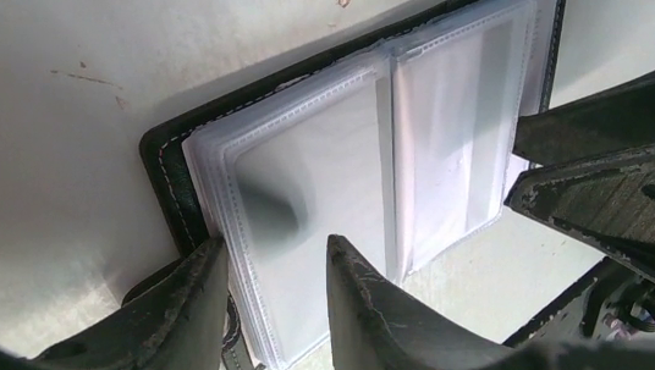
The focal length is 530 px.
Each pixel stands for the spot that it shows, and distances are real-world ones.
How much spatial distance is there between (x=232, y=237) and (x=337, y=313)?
4.2 centimetres

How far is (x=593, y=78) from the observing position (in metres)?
0.248

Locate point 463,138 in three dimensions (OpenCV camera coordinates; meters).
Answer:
(0.047, -0.016, 0.189)

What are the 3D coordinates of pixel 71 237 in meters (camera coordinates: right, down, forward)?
(-0.063, 0.013, 0.123)

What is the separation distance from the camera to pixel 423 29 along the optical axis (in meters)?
0.162

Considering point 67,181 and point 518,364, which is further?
point 67,181

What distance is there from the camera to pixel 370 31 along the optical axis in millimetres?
153

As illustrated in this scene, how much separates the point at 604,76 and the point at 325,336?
17.8 centimetres

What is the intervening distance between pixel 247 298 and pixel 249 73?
6.6cm

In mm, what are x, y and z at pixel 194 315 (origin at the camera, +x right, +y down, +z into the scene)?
(-23, 23, 90)

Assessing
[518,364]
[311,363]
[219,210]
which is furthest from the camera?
[311,363]

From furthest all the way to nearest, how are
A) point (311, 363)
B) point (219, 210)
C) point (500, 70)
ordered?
point (311, 363) > point (500, 70) > point (219, 210)

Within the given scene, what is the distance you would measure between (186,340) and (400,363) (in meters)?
0.036

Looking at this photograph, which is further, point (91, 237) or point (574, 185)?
point (574, 185)

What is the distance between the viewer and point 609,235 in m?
0.169

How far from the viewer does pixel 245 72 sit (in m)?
0.133

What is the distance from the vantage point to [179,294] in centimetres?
9.6

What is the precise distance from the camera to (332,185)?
159 millimetres

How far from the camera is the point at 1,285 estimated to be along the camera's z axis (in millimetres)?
117

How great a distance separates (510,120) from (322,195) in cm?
8.8

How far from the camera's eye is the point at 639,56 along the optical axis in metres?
0.266

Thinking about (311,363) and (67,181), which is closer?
(67,181)

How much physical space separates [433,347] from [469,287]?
0.209m
